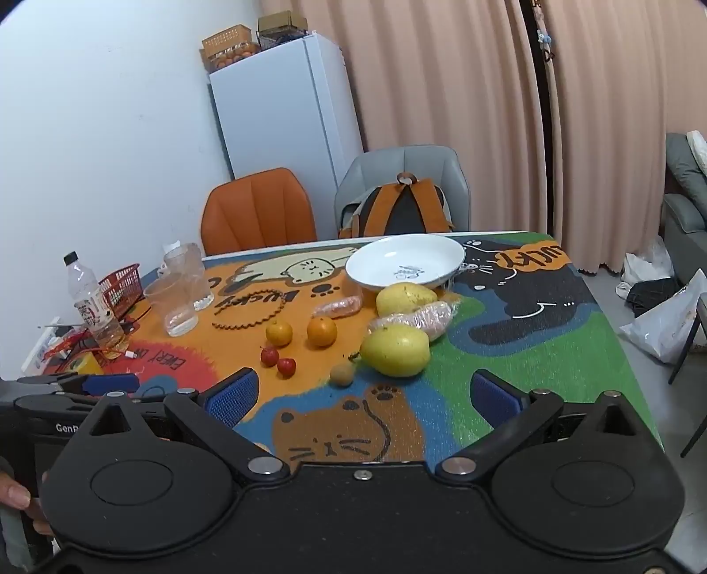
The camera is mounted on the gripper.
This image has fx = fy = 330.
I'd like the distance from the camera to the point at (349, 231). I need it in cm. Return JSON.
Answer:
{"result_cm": 103.9}
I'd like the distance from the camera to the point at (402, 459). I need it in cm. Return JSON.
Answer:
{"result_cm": 27.8}
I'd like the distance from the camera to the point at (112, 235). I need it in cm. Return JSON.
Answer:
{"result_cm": 81.4}
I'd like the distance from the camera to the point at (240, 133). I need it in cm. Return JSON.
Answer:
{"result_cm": 127.3}
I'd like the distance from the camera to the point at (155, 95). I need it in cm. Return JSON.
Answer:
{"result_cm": 90.6}
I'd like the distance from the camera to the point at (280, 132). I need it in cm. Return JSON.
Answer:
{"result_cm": 125.1}
